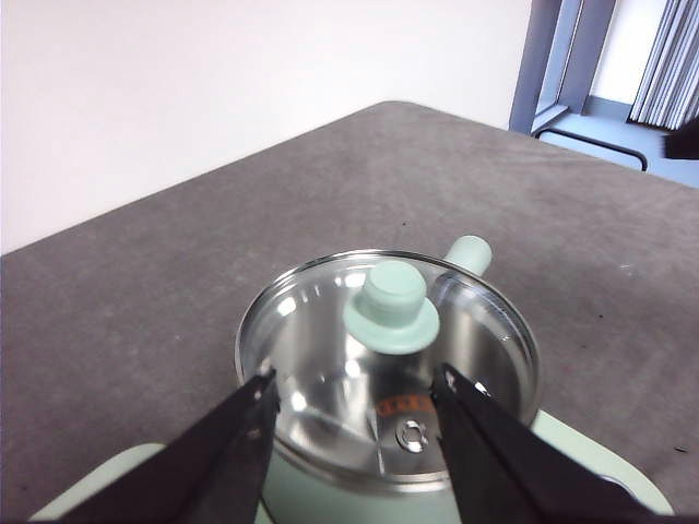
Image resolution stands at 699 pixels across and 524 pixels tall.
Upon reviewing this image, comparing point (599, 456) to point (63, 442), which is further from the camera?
point (63, 442)

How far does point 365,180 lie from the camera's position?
70.2 cm

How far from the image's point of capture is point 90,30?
51.7 cm

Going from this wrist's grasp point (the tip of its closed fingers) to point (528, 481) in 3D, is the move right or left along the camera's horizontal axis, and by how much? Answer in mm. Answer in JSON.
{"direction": "right", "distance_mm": 24}

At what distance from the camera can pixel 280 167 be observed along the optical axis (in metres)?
0.723

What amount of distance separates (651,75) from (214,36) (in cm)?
293.0

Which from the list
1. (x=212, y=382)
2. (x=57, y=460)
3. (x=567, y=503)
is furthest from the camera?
(x=212, y=382)

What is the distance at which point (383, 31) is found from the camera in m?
0.868

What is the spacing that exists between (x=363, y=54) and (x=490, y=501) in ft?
2.837

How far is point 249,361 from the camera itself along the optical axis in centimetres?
26.0

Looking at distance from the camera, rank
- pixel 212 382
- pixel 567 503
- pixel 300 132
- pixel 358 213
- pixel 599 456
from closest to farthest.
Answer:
pixel 567 503 < pixel 599 456 < pixel 212 382 < pixel 358 213 < pixel 300 132

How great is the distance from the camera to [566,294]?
0.526m

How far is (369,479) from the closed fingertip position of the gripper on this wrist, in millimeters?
101

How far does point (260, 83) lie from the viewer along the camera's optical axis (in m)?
0.715

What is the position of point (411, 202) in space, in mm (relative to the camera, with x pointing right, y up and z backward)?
(72, 80, -661)

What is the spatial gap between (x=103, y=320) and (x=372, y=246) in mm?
289

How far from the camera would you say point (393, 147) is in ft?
2.600

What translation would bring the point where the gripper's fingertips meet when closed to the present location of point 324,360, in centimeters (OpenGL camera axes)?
(-2.0, -2.9, -17.3)

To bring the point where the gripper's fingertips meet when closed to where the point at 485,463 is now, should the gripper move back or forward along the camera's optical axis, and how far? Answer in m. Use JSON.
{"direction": "back", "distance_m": 0.037}

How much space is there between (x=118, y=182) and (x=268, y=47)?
0.912 feet

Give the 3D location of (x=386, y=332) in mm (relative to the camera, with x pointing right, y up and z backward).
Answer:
(14, -34, -243)

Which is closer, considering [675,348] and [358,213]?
[675,348]

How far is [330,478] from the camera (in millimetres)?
207

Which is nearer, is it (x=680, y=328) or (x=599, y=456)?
(x=599, y=456)

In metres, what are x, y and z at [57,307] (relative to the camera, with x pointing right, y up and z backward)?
(-0.290, -0.043, -0.483)

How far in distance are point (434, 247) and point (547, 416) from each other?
0.905 ft

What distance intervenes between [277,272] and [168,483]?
0.463 metres
